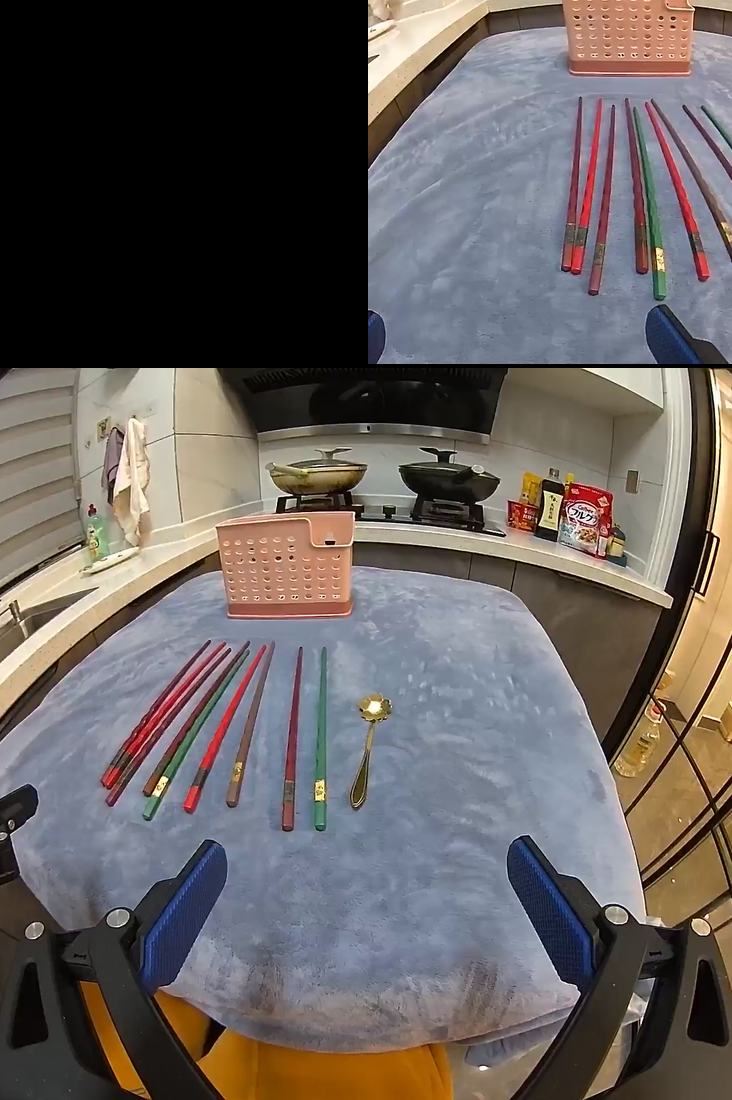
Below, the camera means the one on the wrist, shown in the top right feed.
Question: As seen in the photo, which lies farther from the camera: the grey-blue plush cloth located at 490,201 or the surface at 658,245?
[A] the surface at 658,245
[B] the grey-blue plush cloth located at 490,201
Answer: [B]

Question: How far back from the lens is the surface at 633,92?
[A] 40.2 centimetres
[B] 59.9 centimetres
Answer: [A]

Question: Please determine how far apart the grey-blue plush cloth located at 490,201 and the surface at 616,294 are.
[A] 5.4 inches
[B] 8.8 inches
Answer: [A]

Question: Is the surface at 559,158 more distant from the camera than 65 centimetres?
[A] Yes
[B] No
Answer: [B]

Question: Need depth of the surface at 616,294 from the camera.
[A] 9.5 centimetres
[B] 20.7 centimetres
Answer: [B]

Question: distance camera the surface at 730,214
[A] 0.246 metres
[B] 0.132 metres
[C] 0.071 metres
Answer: [A]

